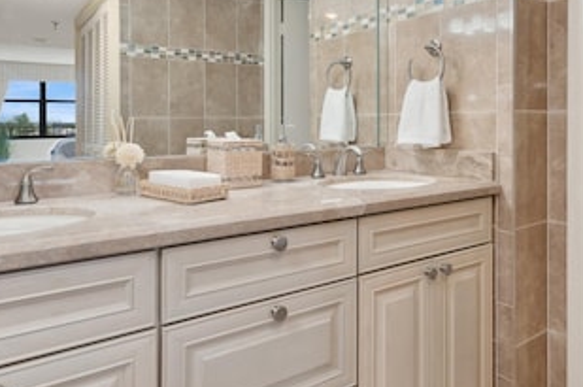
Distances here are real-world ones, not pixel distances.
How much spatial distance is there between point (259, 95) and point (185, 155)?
36cm

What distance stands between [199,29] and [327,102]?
24.6 inches

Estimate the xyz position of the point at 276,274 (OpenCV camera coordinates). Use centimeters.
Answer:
(-3, 18, 116)

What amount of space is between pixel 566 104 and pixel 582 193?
30 cm

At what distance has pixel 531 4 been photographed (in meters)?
1.51

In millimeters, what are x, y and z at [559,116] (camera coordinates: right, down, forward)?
(936, -274, 1584)

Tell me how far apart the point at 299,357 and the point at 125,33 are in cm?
109

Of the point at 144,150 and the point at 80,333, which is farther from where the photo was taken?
the point at 144,150

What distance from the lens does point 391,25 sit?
1932 millimetres

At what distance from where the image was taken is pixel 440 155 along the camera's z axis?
181 centimetres

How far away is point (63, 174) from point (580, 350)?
1.75 meters

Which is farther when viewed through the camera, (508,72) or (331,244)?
(508,72)

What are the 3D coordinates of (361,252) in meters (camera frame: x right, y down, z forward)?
(0.19, 0.15, 1.30)

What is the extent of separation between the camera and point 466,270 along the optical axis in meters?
1.55

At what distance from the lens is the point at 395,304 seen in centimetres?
138

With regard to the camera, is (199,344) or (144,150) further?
(144,150)

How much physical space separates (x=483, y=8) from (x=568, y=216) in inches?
30.4

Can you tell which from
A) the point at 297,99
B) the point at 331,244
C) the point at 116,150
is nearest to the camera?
the point at 331,244

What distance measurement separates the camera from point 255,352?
1158mm

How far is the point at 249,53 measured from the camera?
1.74 metres

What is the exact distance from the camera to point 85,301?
0.95 meters

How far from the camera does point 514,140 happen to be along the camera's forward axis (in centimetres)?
153

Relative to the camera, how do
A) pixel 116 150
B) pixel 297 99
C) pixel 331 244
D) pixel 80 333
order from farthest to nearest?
pixel 297 99, pixel 116 150, pixel 331 244, pixel 80 333
